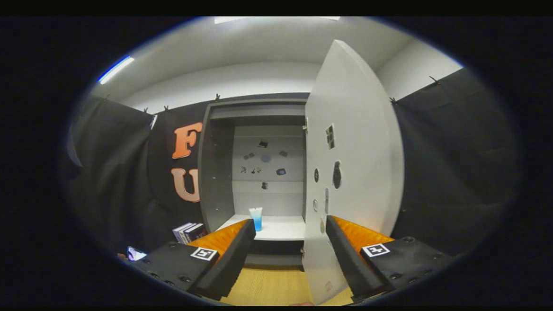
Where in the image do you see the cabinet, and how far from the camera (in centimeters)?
(219, 147), 65.3 centimeters

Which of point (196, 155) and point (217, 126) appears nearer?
point (217, 126)

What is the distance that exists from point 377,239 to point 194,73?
8.533 feet

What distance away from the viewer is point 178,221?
3.109 feet

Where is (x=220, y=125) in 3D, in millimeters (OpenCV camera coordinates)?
(-255, -160, 661)

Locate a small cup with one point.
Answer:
[256,218]

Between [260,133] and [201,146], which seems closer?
[201,146]

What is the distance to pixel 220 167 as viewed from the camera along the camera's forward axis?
2.170 ft

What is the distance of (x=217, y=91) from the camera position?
1683 millimetres

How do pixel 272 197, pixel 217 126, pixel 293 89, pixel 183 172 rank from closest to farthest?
pixel 217 126 < pixel 272 197 < pixel 183 172 < pixel 293 89

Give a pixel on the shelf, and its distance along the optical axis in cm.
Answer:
(280, 230), 58.2 cm

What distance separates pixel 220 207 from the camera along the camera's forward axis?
62.4 cm

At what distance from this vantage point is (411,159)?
749 millimetres

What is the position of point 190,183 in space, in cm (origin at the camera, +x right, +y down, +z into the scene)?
(-60.5, 21.1, 94.2)

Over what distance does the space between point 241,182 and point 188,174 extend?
46.1cm

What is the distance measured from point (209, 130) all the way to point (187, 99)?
1.62 metres

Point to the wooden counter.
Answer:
[271,287]

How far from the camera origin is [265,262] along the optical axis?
1.869 feet

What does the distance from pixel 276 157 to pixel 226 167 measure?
261mm

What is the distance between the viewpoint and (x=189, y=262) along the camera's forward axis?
6.0cm

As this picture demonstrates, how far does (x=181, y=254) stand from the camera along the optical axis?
2.59 inches
